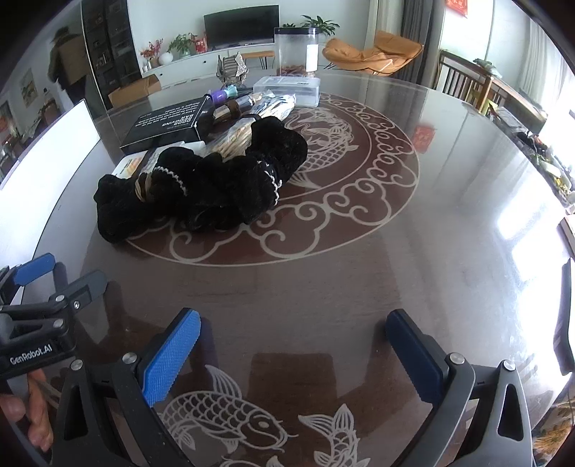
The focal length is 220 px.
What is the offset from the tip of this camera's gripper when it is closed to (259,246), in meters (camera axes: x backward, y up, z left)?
(-0.010, 0.037, 0.021)

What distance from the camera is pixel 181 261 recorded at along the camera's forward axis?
13.4cm

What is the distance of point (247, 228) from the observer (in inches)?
5.80

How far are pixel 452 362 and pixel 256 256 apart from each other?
0.392 ft

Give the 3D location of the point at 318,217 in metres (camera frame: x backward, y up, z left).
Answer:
(-0.152, 0.020, -0.019)

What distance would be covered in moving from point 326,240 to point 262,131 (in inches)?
3.48

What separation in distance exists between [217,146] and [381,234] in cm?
14.7

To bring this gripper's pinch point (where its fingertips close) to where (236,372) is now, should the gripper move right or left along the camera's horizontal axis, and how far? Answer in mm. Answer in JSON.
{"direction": "left", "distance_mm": 29}

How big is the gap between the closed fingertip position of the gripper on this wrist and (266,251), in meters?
0.038

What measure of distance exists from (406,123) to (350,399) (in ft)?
1.066

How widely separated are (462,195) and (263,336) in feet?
0.724

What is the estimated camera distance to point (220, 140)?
6.63 inches

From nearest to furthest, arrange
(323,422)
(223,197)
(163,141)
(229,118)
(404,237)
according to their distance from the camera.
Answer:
1. (323,422)
2. (223,197)
3. (404,237)
4. (163,141)
5. (229,118)

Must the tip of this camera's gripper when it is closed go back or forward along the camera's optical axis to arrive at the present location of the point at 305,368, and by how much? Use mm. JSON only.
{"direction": "back", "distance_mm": 29}

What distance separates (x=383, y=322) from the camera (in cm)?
11.2

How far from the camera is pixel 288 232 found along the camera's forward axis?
145mm

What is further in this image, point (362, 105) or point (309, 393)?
point (362, 105)

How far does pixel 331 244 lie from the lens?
0.458ft

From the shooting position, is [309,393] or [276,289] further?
[276,289]

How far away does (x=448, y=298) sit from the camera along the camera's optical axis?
0.383 feet

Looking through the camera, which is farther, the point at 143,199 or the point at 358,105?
the point at 358,105

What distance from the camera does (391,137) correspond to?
0.722 ft

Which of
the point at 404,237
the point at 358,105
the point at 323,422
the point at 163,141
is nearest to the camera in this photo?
the point at 323,422

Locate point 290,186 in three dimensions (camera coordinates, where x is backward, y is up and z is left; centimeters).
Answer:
(-16.9, 4.8, 0.0)

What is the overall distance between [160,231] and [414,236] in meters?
0.188

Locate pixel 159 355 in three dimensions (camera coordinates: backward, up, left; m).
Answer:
(-0.067, -0.042, 0.051)

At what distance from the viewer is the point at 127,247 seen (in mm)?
140
